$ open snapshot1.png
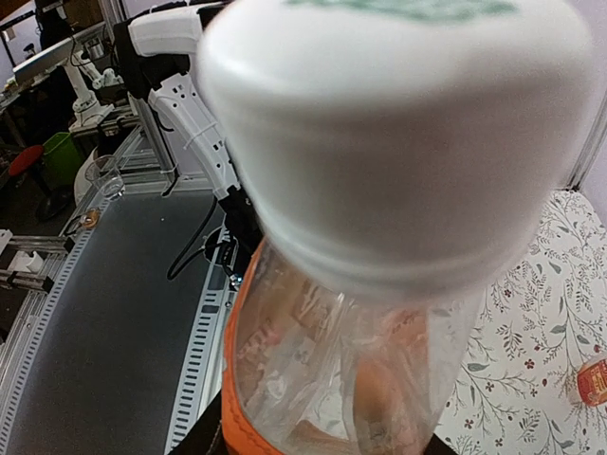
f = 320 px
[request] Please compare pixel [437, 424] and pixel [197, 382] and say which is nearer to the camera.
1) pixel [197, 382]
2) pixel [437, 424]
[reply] 2)
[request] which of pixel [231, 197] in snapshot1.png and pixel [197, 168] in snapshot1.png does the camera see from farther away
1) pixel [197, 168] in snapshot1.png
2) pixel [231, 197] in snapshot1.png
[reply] 1)
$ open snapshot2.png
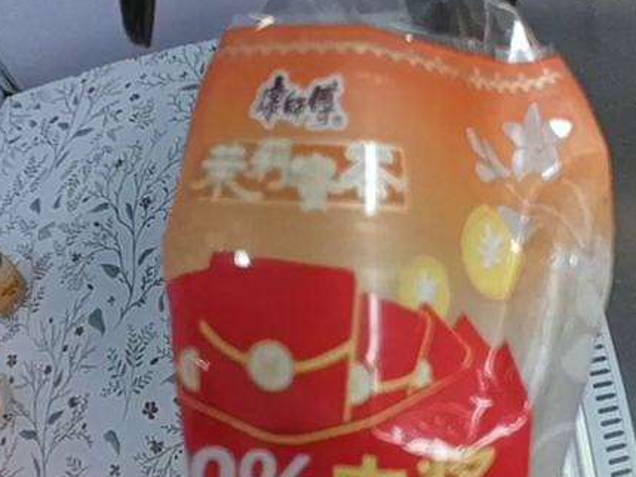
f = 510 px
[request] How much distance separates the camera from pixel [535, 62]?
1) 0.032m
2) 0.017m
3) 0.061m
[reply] 3)
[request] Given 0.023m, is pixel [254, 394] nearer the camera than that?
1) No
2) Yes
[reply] 1)
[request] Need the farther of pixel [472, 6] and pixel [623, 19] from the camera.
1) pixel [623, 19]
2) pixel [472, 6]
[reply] 1)
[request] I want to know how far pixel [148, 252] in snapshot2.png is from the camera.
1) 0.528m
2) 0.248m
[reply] 1)
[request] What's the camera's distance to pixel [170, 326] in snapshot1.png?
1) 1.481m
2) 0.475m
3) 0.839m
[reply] 2)
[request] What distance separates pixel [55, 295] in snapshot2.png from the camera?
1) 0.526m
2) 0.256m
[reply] 1)
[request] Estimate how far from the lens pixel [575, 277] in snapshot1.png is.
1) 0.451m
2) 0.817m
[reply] 1)
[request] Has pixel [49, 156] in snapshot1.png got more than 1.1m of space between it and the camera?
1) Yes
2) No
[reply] 1)
